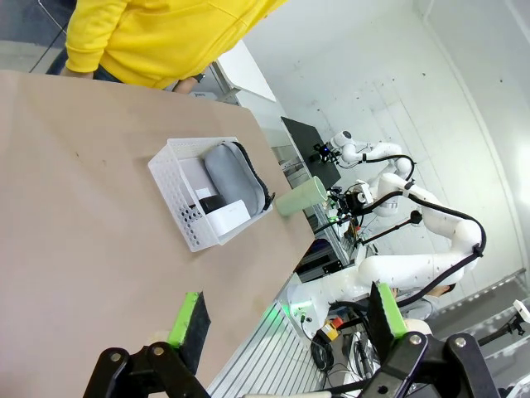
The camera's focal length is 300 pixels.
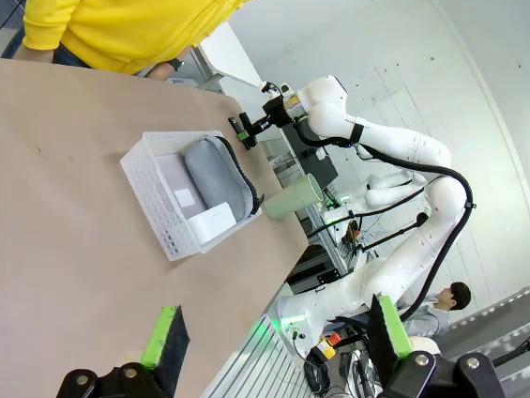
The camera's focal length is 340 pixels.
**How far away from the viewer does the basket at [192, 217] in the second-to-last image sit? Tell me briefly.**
About 53.0 cm.

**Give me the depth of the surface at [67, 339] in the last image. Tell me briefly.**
Looks like 32.5 cm.

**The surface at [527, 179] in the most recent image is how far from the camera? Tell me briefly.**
239.7 cm or so.

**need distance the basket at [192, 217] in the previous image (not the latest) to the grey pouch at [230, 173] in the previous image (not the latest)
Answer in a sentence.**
It comes to 20.2 cm.

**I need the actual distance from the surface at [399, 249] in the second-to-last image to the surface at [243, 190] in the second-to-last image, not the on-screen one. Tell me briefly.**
Close to 270.3 cm.

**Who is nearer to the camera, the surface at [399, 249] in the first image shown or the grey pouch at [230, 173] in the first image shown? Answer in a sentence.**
That would be the grey pouch at [230, 173] in the first image shown.

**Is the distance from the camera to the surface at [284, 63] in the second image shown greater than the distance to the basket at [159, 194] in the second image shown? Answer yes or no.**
yes

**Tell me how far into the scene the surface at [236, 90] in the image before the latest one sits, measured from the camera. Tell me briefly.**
Roughly 124.5 cm from the viewpoint.

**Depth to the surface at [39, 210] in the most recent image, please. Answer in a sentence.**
That's 36.6 cm.

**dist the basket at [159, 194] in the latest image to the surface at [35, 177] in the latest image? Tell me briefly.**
Best guess: 19.7 cm.

